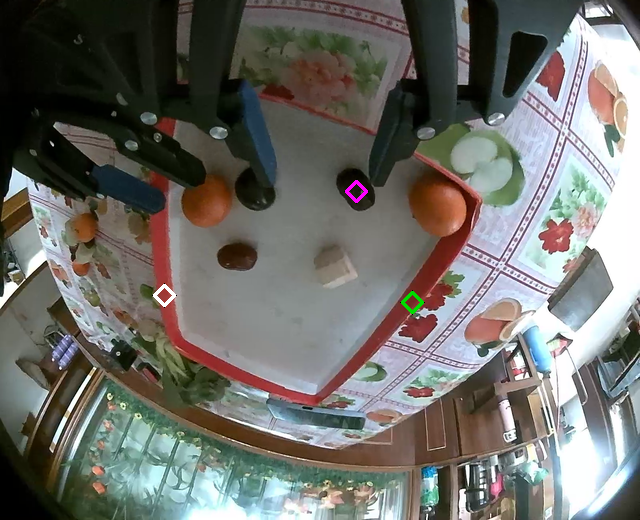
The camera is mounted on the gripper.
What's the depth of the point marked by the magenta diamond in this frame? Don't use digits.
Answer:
Fourteen centimetres
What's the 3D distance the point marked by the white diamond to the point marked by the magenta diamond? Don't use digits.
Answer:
Twenty-one centimetres
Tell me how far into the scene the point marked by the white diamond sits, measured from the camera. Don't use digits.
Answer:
Twenty-one centimetres
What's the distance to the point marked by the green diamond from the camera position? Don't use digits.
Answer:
Sixteen centimetres
